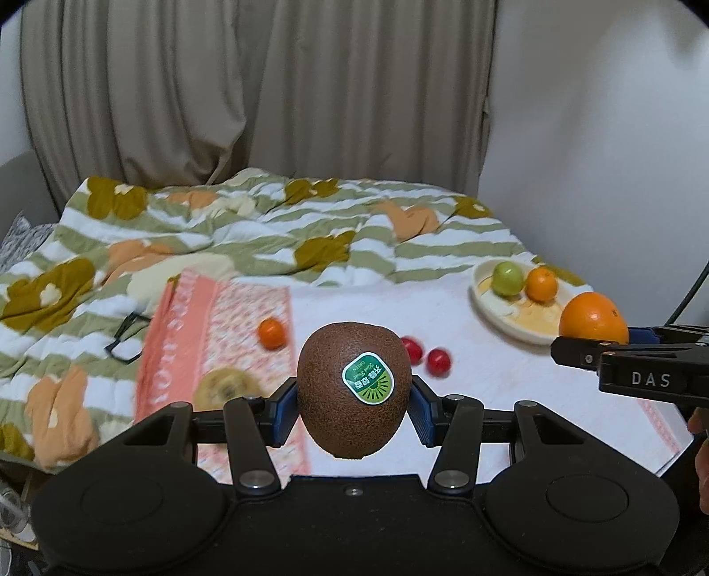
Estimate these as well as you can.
To bring the green apple over to the brown kiwi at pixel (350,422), does the robot need to move it down or up in the image? Answer in JSON. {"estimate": "down"}
To get to the green apple, which way along the depth axis does the brown kiwi move, closer to the camera or farther from it? Answer in JSON. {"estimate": "farther"}
Is the brown kiwi more than 4 inches in width? Answer in JSON. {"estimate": false}
The green apple is the destination. Which way should the brown kiwi be pushed: left or right? Answer in JSON. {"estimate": "right"}
